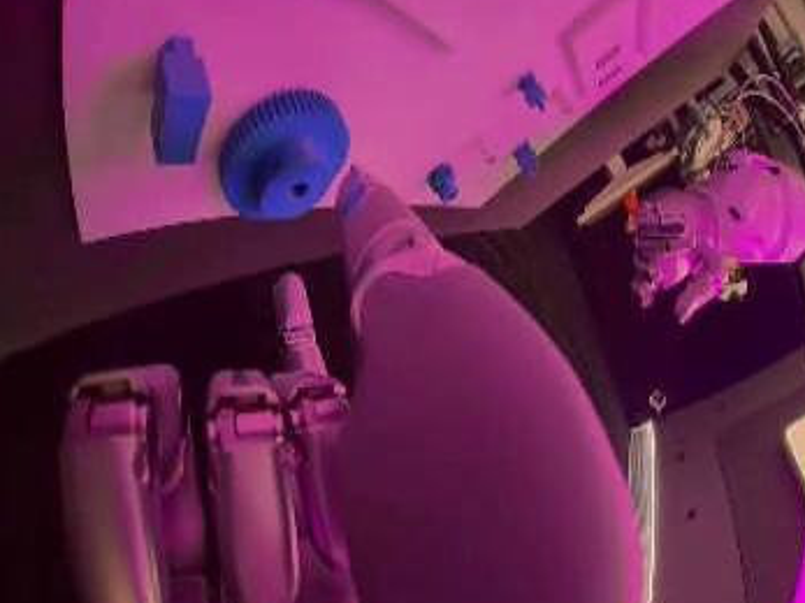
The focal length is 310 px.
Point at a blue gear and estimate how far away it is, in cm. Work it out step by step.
Pixel: (284, 154)
Edge pixels: (232, 206), (334, 105)
Size in the image = √((334 − 232)² + (206 − 105)²) = 144 px
True size ≈ 5.5 cm
Depth = focal length × true size ÷ size in the image = 310 × 5.5 ÷ 144 = 11.8 cm
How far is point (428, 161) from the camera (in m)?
0.210
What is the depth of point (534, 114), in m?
0.215
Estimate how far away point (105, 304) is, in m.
0.149
